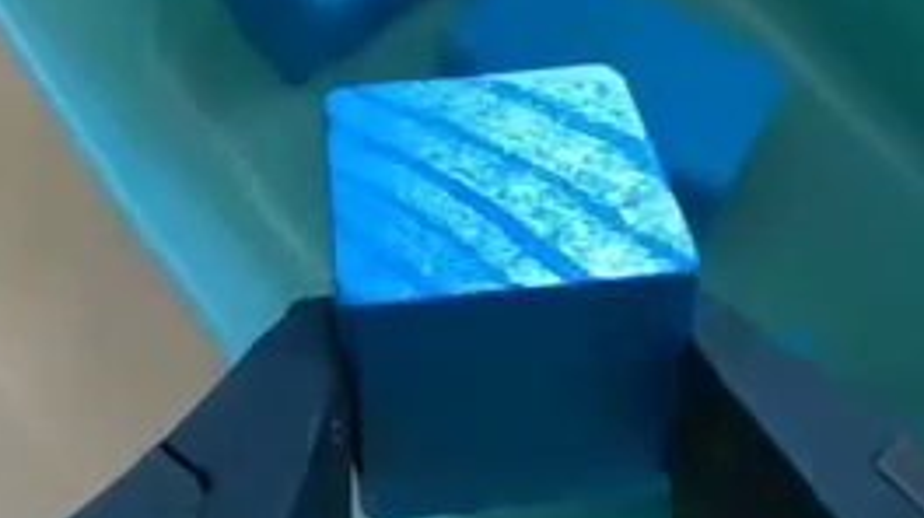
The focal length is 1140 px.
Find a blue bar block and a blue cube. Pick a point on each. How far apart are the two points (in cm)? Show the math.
Blue bar block: at (516, 257), depth ≈ 9.0 cm
Blue cube: at (701, 78), depth ≈ 21.1 cm
Gap across the image ≈ 5.3 cm
Depth gap = 21.1 − 9.0 = 12.1 cm
Total distance = √(gap across the image² + depth gap²) = √(5.3² + 12.1²) = 13.2 cm
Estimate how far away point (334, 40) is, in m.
0.241
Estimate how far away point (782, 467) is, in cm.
7.1
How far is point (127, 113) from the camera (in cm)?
23.5
